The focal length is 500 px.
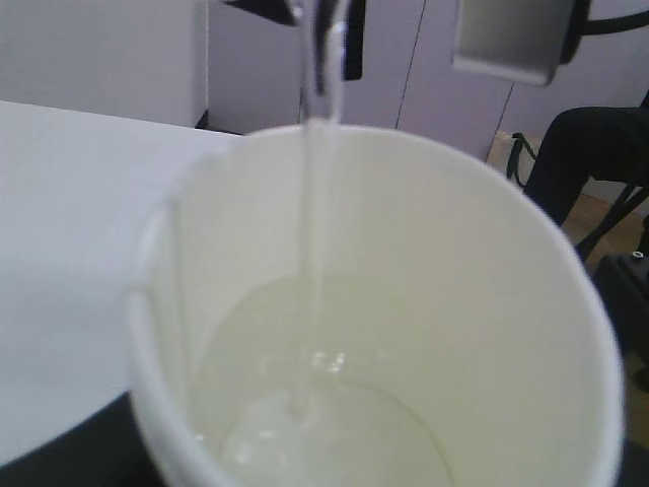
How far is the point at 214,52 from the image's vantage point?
173.9cm

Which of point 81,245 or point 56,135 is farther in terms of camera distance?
point 56,135

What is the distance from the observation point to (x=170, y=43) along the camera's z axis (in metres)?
1.32

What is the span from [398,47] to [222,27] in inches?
23.88

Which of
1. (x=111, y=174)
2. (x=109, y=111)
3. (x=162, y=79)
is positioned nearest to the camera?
(x=111, y=174)

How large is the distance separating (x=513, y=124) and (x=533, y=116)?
0.254 feet

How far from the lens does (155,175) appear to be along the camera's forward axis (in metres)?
0.37

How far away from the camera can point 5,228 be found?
11.62 inches

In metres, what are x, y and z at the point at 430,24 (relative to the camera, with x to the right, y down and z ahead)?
(0.364, -0.695, 1.727)

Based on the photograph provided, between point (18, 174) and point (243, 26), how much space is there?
1491 millimetres

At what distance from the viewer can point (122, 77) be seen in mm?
1061

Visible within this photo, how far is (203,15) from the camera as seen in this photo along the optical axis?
157.7cm

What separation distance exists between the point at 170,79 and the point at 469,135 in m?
1.17

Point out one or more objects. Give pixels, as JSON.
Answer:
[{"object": "cup", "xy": [456, 285]}]

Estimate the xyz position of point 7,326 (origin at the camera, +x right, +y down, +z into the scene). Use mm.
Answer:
(-150, 47, 237)

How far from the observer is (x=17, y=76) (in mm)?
712

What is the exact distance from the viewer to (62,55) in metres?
0.82

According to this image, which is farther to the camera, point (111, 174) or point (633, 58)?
point (633, 58)
